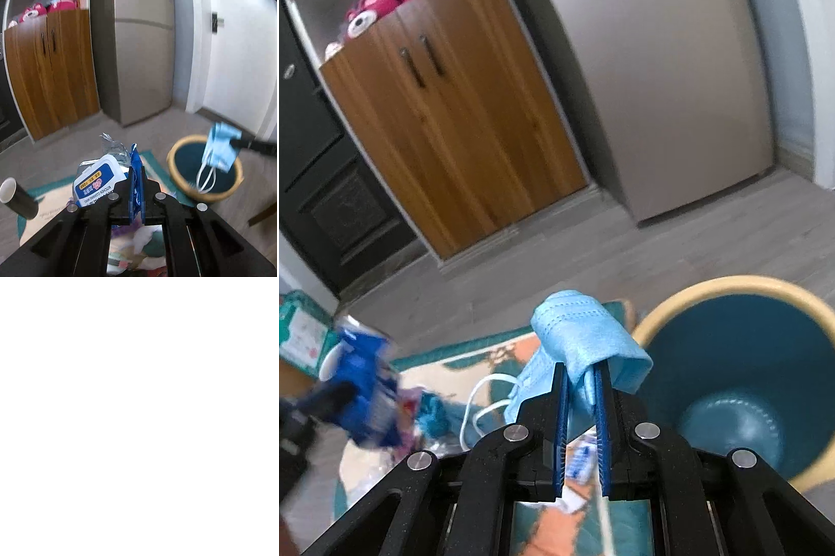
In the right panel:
The range from the camera to the light blue face mask at (582,337) is 137 millimeters.
The estimated depth of the patterned rug at (577,544) from the camera is 210 millimeters.
Between the surface at (607,203) and the surface at (540,416), the lens is nearest to the surface at (540,416).
